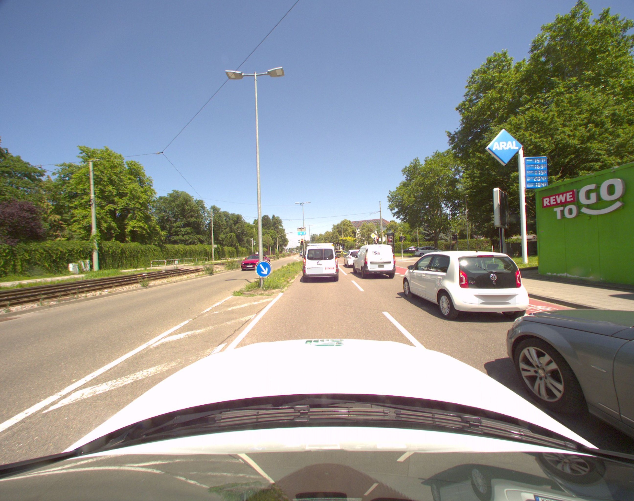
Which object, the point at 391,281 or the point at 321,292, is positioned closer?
the point at 321,292

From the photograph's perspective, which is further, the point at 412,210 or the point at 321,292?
the point at 412,210

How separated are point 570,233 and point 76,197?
47.5 m

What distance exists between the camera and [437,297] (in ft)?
18.5

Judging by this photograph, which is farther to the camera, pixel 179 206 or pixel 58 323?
pixel 179 206

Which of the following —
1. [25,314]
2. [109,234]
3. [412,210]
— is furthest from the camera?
[412,210]

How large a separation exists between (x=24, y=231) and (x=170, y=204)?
33790 millimetres

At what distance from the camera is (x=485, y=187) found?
21.5m

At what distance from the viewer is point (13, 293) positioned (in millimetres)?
11865

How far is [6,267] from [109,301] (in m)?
15.9

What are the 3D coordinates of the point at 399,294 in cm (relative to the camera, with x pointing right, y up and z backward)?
(261, -150, -794)

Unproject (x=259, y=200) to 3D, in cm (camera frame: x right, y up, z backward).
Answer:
(-242, 187, -933)

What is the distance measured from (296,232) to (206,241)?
27300 millimetres

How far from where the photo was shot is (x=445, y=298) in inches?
209

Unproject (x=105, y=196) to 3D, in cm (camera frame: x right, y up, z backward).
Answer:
(-2569, 616, -2823)

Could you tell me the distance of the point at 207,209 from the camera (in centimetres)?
4914

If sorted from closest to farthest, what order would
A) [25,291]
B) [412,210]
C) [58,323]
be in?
[58,323] < [25,291] < [412,210]

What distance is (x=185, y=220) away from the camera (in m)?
47.7

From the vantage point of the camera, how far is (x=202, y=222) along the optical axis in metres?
48.0

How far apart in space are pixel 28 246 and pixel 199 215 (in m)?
31.2

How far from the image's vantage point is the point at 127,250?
26825mm

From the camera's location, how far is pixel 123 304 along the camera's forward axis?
7715mm

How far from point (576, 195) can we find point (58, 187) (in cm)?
5329
